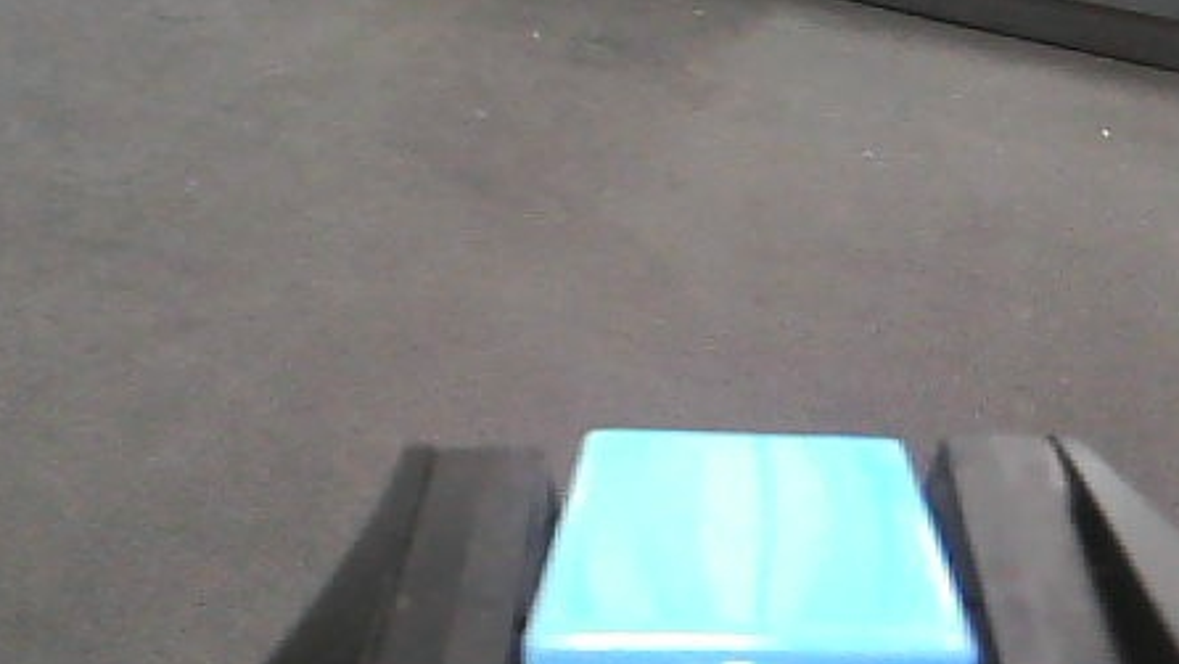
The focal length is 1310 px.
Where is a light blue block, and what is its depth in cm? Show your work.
Location: (749, 644)
Opposite edges: (524, 644), (974, 648)
Size in the image = √((974 − 524)² + (648 − 644)²) = 450 px
Physical size ≈ 2.9 cm
Depth = focal length × physical size ÷ size in the image = 1310 × 2.9 ÷ 450 = 8.4 cm
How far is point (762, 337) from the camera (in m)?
0.684
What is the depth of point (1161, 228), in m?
0.801
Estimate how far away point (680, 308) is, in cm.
70.0
